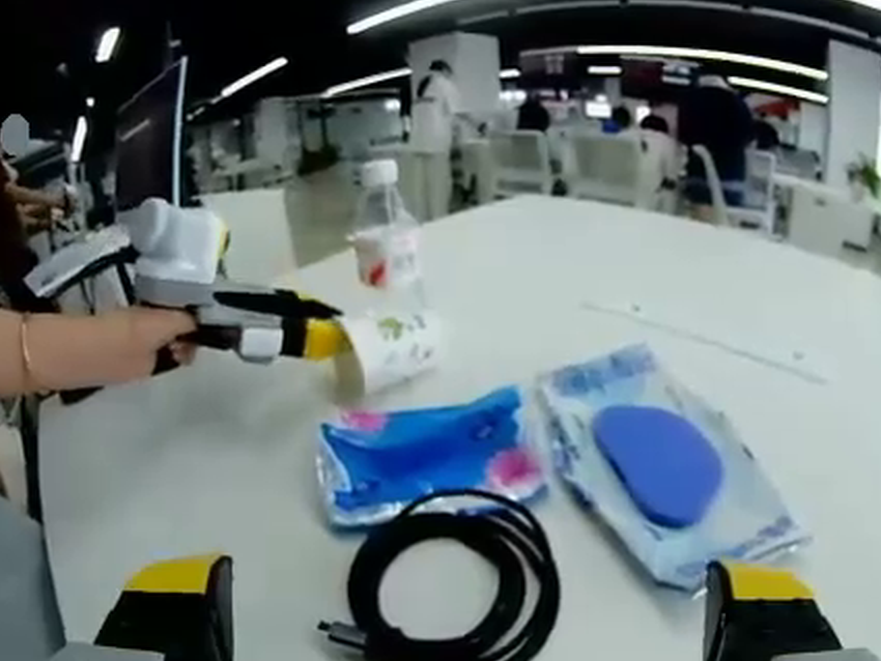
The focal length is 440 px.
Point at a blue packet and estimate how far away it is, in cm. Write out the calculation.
Pixel: (428, 452)
Endpoints: (318, 477), (533, 441)
Size in the image = √((533 − 318)² + (477 − 441)²) = 218 px
Physical size ≈ 14.0 cm
Depth = focal length × physical size / size in the image = 440 × 14.0 / 218 = 28.3 cm
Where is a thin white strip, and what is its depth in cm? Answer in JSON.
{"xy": [680, 334], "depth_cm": 41.5}
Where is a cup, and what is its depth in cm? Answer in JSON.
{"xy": [390, 351], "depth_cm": 33.5}
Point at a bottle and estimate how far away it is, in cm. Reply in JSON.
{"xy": [382, 257], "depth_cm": 37.8}
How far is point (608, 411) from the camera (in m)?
0.302
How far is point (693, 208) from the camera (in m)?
2.188
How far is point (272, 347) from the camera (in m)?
0.306
